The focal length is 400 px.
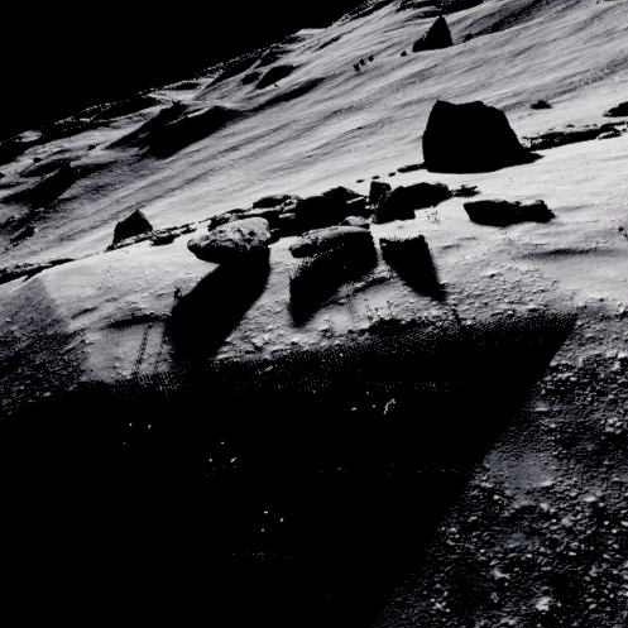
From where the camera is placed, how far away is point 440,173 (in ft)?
43.7

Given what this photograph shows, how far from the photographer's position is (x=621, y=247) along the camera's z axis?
466 cm

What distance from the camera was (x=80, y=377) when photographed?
529cm

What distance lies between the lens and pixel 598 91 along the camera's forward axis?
31523mm

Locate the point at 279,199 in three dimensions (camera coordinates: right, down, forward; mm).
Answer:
(-896, -3172, 11158)

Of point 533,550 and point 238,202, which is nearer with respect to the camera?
point 533,550

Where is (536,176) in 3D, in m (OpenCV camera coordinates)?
(5.04, -3.12, 8.74)

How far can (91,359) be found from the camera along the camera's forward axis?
5475 millimetres

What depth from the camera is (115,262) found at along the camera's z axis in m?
9.16

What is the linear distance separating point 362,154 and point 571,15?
58.1 metres

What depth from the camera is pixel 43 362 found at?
6.16 metres

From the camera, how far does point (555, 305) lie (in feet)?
12.7

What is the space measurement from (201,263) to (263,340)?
3.35 metres

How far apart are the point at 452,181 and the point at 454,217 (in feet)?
14.5

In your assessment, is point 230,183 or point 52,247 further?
point 52,247

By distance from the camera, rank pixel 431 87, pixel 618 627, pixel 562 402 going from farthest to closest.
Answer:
pixel 431 87
pixel 562 402
pixel 618 627

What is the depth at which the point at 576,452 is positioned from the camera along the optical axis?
2.91 meters

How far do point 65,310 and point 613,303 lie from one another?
794cm

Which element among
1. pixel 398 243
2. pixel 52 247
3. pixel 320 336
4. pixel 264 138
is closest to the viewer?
pixel 320 336

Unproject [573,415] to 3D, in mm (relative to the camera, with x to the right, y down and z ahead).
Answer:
(2086, 807, 3105)

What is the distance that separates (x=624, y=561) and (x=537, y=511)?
0.53 metres

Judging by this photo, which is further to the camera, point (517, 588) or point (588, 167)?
point (588, 167)

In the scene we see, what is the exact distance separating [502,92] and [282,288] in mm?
50077
